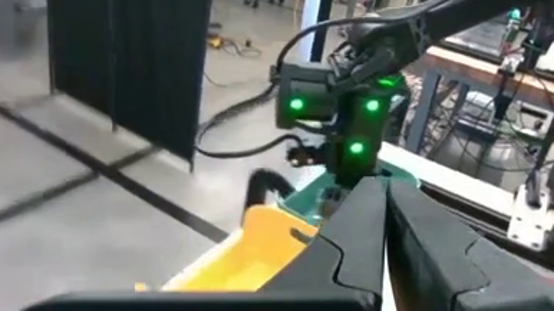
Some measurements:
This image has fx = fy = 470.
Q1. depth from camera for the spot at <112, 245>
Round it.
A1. 1.9 m

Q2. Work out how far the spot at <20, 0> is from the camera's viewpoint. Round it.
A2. 3.2 m

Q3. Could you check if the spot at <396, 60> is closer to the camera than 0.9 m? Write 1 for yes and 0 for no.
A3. 1

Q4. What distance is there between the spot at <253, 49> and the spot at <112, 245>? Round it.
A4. 2.6 m

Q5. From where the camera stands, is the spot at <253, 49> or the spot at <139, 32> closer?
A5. the spot at <139, 32>

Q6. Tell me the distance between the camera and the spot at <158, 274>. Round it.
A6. 1.7 m

